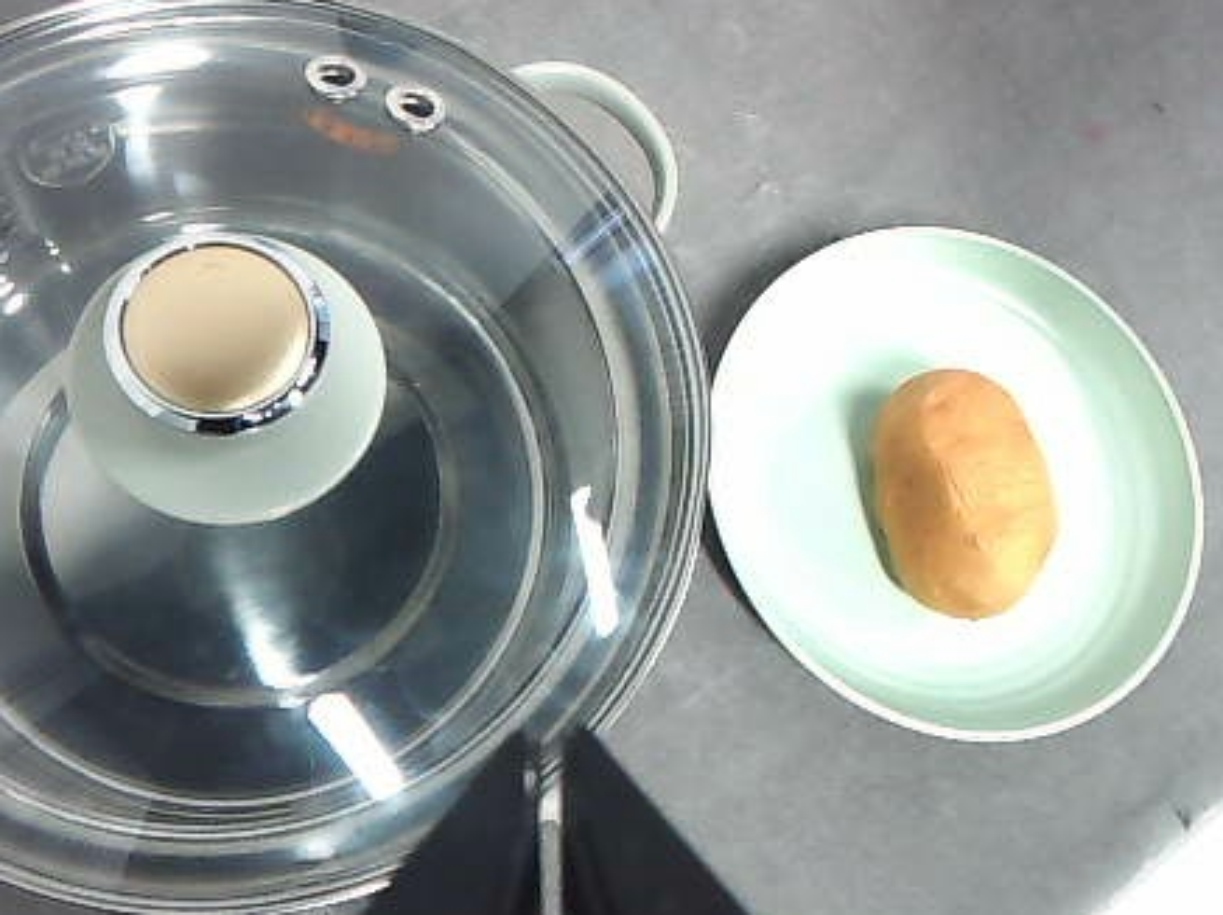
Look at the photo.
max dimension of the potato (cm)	9.1
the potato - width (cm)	6.2
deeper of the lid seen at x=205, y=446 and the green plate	green plate
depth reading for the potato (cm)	45.5
